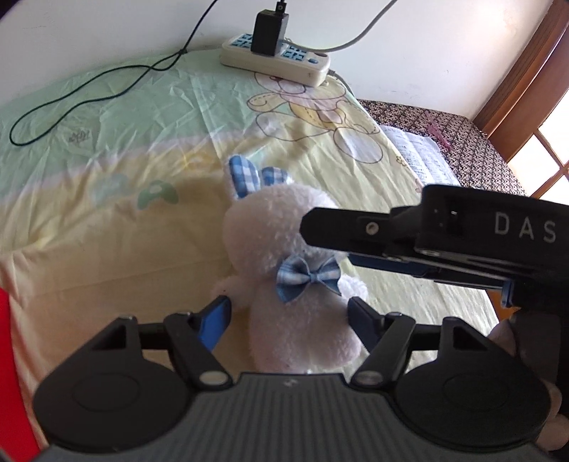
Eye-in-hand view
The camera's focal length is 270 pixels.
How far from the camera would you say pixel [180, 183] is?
210 mm
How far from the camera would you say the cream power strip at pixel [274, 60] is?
319 mm
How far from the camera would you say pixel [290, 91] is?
329 mm
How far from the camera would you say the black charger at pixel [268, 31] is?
277 mm
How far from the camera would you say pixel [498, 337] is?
86 mm
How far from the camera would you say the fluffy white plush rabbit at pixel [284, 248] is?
137 mm
